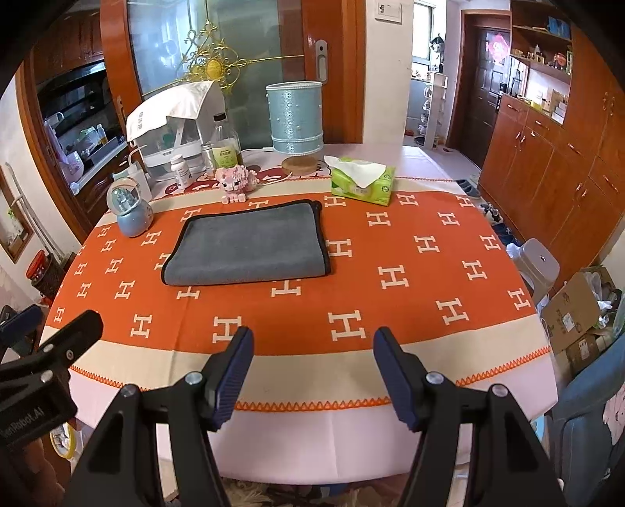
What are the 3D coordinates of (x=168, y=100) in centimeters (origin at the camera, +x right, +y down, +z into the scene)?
(-41.6, -48.1, 46.3)

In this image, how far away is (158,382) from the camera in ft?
0.889

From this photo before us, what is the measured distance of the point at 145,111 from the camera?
1.549 feet

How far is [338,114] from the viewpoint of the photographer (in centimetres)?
68.2

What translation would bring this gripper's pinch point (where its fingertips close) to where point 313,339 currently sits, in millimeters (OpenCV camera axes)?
(-1, 61, 189)

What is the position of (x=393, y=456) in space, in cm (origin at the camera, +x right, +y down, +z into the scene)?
(9.6, 22.6, 20.9)

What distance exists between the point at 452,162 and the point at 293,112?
2672 millimetres

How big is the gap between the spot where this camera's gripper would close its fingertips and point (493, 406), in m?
0.098

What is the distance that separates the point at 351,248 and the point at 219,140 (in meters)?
0.417

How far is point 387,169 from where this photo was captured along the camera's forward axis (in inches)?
18.48

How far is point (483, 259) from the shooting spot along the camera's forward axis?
393 mm

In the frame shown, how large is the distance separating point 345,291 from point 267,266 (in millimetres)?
129

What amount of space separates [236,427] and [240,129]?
0.875 metres

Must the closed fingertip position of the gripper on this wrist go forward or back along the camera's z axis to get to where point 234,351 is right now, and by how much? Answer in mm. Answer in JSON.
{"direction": "back", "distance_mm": 31}

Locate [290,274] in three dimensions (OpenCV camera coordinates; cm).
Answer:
(-3.7, 1.0, 37.9)

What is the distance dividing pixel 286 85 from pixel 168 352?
1.920 feet

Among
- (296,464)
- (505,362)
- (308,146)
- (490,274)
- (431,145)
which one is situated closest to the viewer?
(296,464)

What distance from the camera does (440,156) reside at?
2.374m

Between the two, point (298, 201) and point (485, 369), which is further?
point (298, 201)

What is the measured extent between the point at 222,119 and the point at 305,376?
573mm

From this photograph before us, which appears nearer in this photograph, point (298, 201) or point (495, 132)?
point (298, 201)

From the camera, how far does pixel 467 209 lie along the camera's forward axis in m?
0.495

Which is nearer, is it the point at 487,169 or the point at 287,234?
the point at 287,234

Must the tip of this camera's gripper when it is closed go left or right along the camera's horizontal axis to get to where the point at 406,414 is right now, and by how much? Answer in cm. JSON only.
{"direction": "right", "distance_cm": 3.4}

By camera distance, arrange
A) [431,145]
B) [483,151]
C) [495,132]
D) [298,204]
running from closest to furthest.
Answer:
[298,204] → [495,132] → [483,151] → [431,145]

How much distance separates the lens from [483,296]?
34.0cm

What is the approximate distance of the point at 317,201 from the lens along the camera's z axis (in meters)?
0.512
